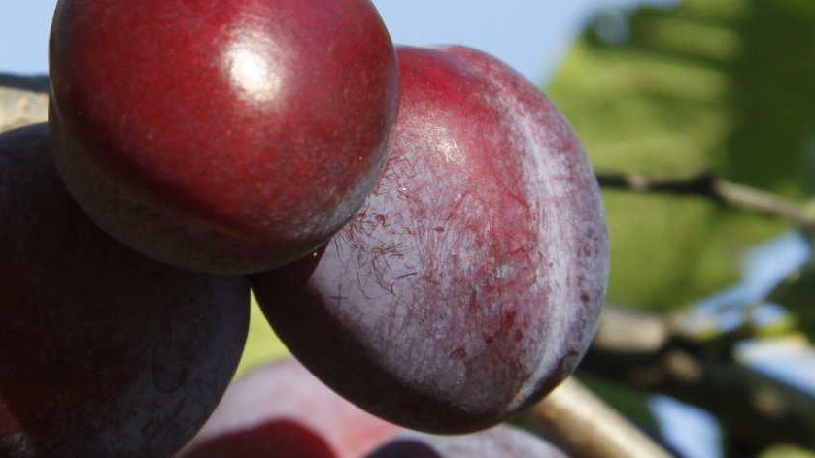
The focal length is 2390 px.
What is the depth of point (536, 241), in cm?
26.5
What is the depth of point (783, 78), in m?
0.48
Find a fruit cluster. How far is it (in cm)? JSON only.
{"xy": [226, 213], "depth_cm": 24.2}
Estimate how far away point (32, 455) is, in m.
0.26
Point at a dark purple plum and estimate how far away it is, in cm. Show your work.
Position in the image: (456, 255)
Edge pixels: (385, 418), (530, 83)
Apparent span = sqrt((530 - 385)**2 + (418 - 83)**2) = 365 px
Real span ~ 4.0 cm
Distance from the camera = focal length * real span / apparent span = 2390 * 4.0 / 365 = 26.2 cm
